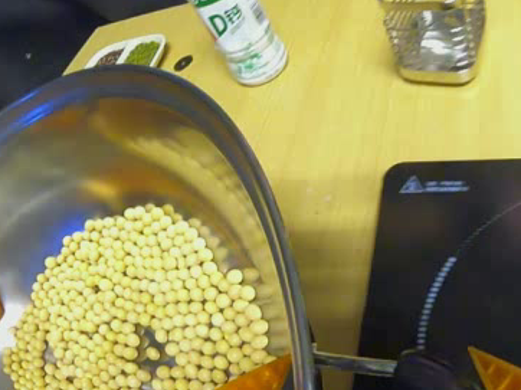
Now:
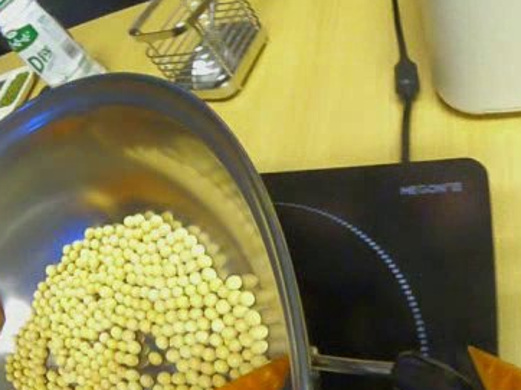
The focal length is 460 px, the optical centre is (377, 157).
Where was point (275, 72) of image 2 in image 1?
[505, 62]
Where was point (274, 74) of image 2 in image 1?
[504, 64]
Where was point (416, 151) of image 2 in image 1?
out of view
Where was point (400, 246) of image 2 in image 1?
out of view
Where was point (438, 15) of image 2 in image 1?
out of view
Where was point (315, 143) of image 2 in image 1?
out of view
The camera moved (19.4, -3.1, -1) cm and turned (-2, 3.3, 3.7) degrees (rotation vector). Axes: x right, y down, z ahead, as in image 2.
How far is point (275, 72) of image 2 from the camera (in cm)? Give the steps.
Match in image 1: (505, 62)
Lens distortion: too large to triangulate
Depth ≈ 42.7 cm
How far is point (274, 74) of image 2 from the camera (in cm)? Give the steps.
Match in image 1: (504, 64)
Lens distortion: too large to triangulate
Depth ≈ 42.7 cm
